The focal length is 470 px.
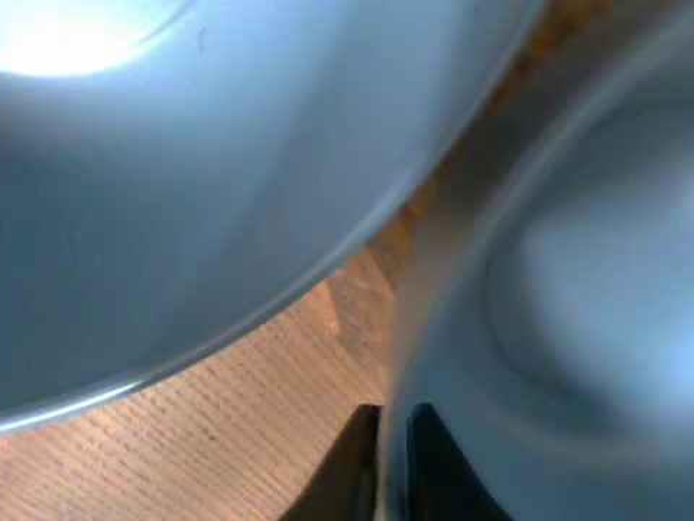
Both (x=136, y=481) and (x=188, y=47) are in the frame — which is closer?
(x=188, y=47)

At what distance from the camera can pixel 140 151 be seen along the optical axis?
0.109 m

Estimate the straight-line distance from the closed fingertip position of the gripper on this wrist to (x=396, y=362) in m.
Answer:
0.046

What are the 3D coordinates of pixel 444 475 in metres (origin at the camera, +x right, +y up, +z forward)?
(0.014, -0.030, 0.064)

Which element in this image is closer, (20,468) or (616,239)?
(616,239)

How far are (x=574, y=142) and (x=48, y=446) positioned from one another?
0.170m

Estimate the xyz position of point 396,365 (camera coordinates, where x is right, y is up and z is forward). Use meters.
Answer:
(0.015, -0.032, 0.141)

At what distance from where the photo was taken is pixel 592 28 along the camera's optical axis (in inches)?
4.05

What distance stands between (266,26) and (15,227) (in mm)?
74

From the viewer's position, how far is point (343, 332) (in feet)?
0.446

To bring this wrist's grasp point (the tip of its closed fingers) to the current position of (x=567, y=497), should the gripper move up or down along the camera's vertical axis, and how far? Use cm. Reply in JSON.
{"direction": "down", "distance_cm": 4.0}

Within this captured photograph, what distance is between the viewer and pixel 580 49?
0.344ft

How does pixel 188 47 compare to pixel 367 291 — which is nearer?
pixel 188 47

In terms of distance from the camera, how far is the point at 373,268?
0.418 feet

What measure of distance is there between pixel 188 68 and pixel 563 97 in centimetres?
8.6

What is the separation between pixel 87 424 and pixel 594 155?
0.525 feet

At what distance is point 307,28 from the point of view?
101 mm

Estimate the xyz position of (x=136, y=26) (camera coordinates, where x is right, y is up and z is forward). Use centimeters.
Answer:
(-4.3, 4.8, 9.9)

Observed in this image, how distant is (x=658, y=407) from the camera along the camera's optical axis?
14.6cm

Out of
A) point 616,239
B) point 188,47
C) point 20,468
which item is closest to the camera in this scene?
point 188,47

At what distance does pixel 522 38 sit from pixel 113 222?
0.105m

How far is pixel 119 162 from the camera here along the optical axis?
11.0 cm

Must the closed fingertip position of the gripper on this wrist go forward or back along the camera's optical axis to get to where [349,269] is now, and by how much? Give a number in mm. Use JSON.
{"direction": "forward", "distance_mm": 32}

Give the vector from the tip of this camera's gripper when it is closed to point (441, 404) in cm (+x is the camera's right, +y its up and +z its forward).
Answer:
(2.1, -0.8, 4.1)

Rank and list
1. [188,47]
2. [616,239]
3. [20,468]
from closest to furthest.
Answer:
1. [188,47]
2. [616,239]
3. [20,468]

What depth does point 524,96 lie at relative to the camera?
0.110m

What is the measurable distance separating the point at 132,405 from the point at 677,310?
16.5cm
